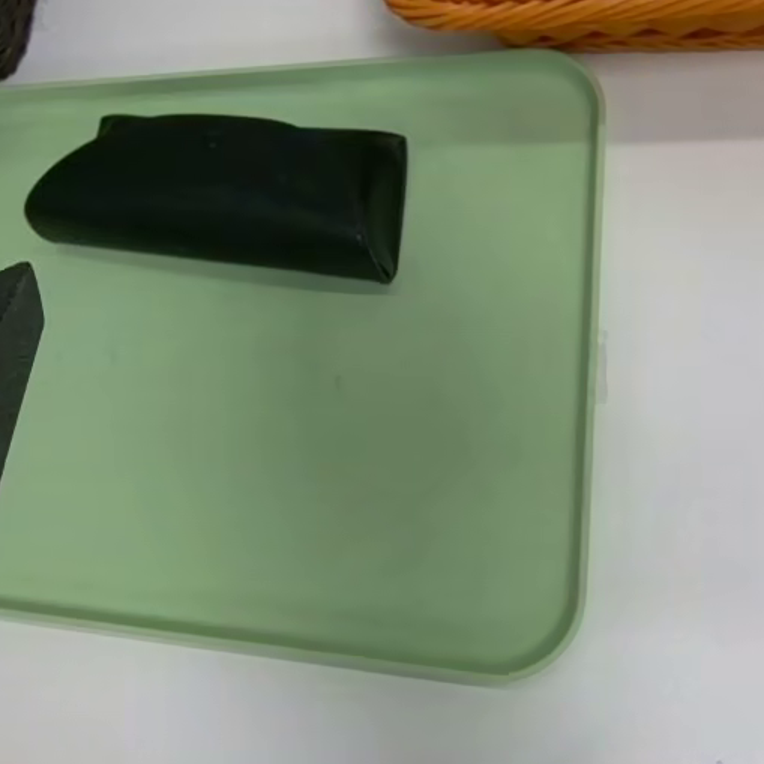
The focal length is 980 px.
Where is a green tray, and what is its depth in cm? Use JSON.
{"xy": [299, 467], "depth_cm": 42.0}
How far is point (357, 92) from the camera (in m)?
0.47
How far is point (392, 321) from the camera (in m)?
0.43
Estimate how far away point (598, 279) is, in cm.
39.9
